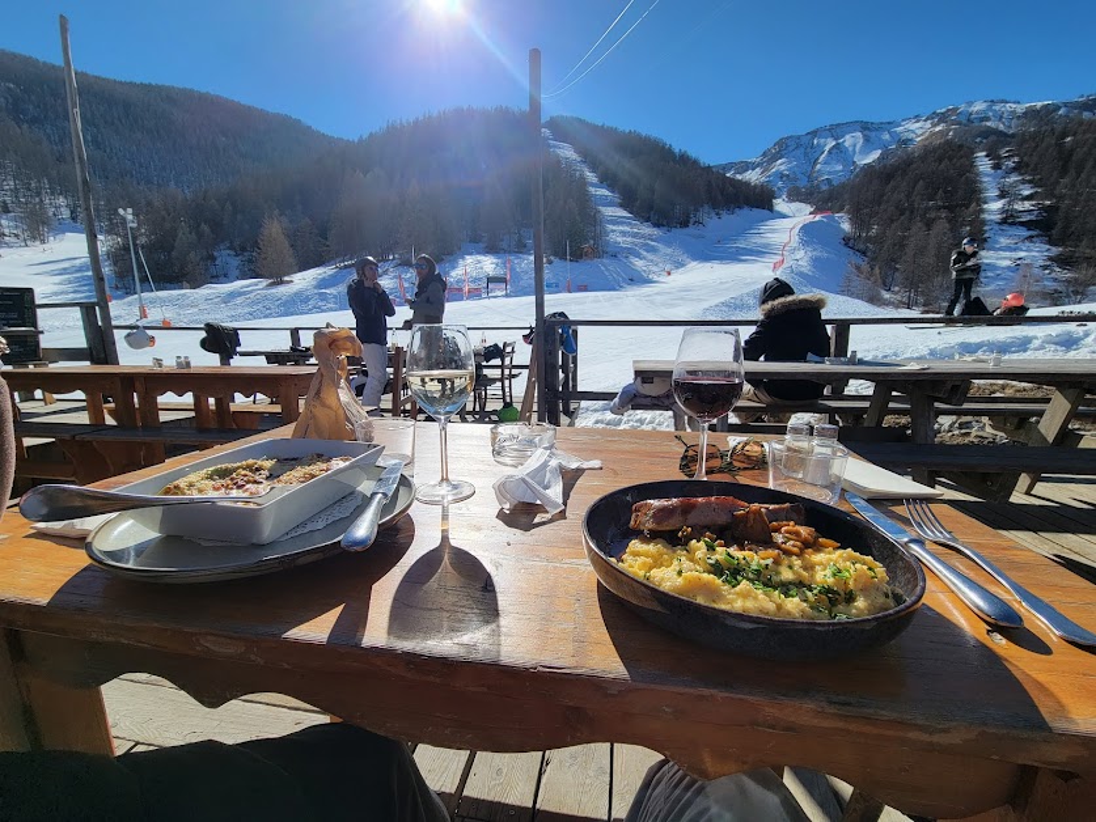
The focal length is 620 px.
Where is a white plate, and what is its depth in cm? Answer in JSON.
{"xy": [223, 559], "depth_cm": 47.4}
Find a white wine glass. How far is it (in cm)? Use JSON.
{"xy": [441, 394], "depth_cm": 66.6}
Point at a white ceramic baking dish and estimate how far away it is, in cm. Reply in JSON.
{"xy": [262, 509], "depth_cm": 47.4}
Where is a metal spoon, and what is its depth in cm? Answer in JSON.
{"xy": [111, 501], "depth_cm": 43.6}
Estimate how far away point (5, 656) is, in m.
0.518
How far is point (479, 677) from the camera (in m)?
0.402
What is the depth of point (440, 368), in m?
0.660
